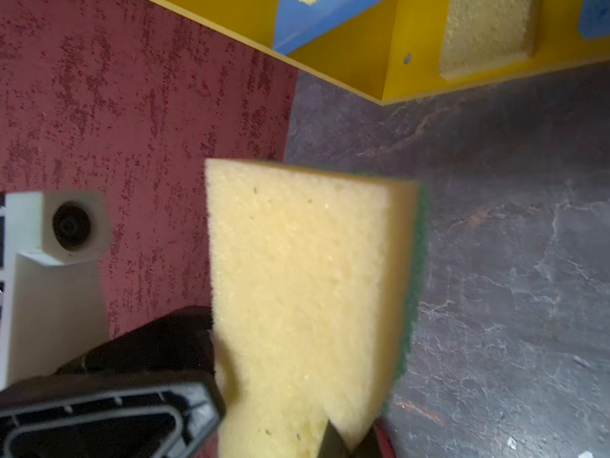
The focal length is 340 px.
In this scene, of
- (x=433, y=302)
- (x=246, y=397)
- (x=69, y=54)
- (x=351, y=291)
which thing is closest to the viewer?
(x=351, y=291)

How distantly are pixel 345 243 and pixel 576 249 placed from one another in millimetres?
221

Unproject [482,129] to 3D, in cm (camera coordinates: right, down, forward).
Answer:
(15.3, -8.0, 28.0)

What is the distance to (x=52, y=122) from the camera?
50.8cm

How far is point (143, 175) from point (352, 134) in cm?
34.1

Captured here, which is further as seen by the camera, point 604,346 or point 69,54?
point 69,54

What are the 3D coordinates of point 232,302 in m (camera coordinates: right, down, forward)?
(-0.022, 0.022, 0.112)

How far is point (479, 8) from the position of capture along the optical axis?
0.264 metres

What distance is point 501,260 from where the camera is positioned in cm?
25.3

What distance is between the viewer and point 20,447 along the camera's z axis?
4.78 inches

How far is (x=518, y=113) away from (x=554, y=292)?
0.431ft

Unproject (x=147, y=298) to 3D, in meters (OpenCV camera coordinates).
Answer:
(-0.262, 0.111, 0.608)

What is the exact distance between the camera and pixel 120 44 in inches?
20.75

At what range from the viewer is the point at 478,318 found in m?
0.265

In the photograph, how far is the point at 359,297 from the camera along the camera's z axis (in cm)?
7.2

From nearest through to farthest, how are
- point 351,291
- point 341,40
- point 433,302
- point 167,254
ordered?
point 351,291, point 433,302, point 341,40, point 167,254

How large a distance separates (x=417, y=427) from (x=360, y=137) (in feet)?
1.007

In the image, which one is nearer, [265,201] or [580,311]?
[265,201]

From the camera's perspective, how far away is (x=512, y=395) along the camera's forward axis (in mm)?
234

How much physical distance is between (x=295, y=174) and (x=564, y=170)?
232mm

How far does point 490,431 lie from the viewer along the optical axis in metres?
0.245

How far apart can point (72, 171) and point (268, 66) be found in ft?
1.136

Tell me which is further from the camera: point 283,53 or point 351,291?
point 283,53
